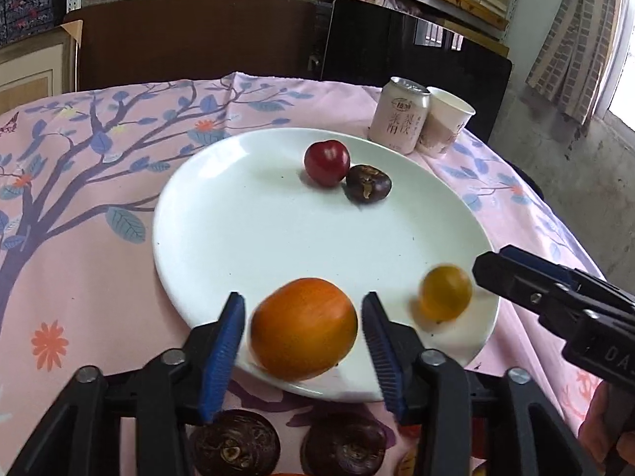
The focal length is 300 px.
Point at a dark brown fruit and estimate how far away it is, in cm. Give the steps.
Pixel: (368, 183)
Endpoints: (345, 176), (386, 196)
Size in pixels = √((386 - 345)² + (196 - 176)²) = 46 px
True size ≈ 4.2 cm
Depth = focal length · true size / size in pixels = 300 · 4.2 / 46 = 27.4 cm
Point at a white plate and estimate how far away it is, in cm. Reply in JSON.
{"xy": [218, 221], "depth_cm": 21.6}
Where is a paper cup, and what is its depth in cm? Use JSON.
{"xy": [446, 118], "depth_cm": 33.9}
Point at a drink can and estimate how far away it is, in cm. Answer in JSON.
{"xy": [400, 116], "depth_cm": 33.5}
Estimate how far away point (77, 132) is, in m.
0.279
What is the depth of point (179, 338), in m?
0.155
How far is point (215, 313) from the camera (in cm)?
15.4
